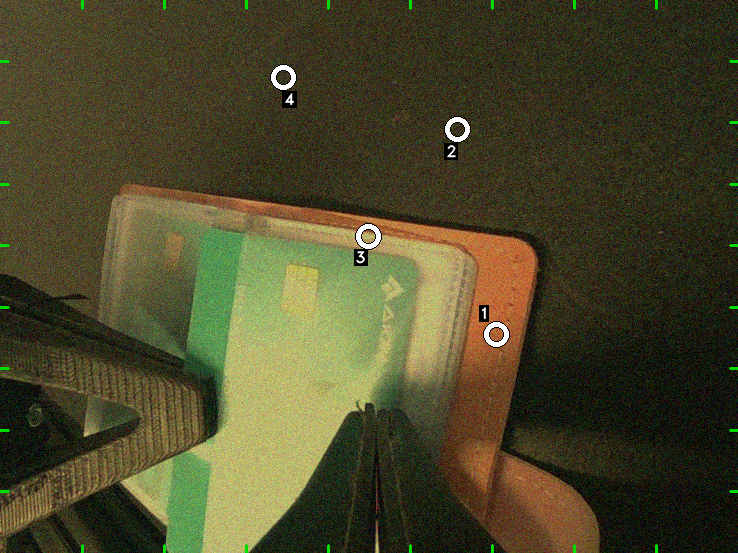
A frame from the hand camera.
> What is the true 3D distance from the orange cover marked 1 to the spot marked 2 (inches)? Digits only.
1.7
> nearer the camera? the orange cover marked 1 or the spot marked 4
orange cover marked 1
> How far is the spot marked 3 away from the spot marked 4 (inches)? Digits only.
2.3
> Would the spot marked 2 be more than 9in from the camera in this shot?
nope
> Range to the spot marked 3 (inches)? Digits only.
3.9
